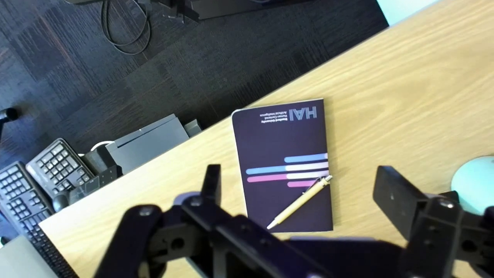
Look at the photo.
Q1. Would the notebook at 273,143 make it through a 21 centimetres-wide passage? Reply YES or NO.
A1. YES

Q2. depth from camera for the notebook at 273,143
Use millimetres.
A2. Maybe 430 millimetres.

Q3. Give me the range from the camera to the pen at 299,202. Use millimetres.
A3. I'd estimate 447 millimetres.

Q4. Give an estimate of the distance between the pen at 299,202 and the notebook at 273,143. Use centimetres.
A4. I'd say 10.4 centimetres.

